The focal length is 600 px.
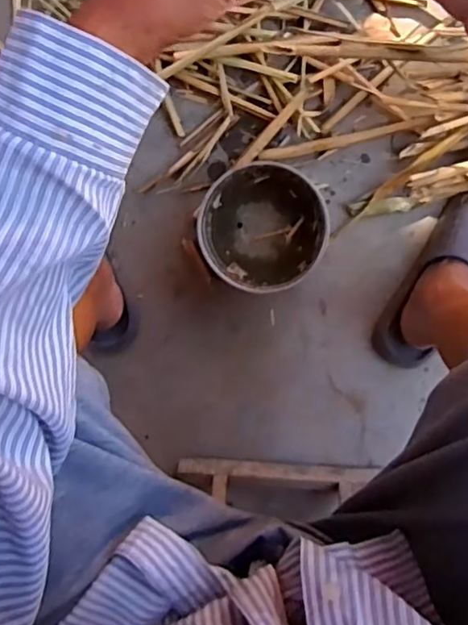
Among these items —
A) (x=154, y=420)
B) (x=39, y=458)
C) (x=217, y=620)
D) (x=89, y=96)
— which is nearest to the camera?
(x=89, y=96)

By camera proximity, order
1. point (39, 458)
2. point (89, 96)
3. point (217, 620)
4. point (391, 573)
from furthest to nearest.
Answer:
point (391, 573) → point (217, 620) → point (39, 458) → point (89, 96)

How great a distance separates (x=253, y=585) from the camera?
0.39m

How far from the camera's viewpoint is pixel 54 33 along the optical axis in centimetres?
26.7

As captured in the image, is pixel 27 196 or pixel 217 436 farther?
pixel 217 436

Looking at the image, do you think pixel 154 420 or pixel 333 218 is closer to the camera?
pixel 333 218

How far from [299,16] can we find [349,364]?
1.549 feet

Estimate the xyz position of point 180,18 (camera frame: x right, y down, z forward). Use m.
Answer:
(-0.026, -0.144, 0.277)

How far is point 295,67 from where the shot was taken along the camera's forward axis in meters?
0.77

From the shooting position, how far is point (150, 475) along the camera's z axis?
1.551 feet

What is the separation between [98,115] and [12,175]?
4.9 centimetres

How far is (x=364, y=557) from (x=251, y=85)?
0.58 meters

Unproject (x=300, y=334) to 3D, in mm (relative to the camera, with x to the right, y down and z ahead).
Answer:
(93, 26, 835)

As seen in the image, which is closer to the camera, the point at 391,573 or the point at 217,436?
the point at 391,573

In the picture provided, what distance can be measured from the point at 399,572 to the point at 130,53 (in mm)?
390

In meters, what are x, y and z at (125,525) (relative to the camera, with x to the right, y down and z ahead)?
(-0.077, 0.149, 0.462)

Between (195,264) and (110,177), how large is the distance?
19.79 inches

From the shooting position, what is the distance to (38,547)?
12.75 inches

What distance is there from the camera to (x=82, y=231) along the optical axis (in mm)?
308

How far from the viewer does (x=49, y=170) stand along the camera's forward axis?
0.28m

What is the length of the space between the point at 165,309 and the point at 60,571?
0.45 meters

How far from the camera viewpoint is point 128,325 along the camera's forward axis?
32.80 inches

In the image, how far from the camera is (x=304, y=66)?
753 mm
